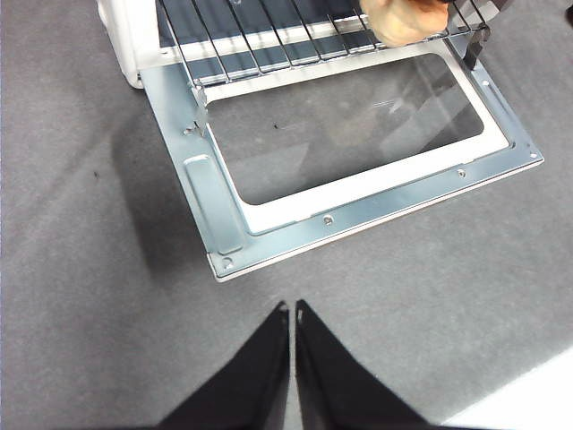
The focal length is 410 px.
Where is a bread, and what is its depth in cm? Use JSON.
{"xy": [400, 22], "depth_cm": 27.9}
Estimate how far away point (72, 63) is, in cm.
32.9
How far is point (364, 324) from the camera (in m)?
0.301
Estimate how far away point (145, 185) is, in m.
0.304
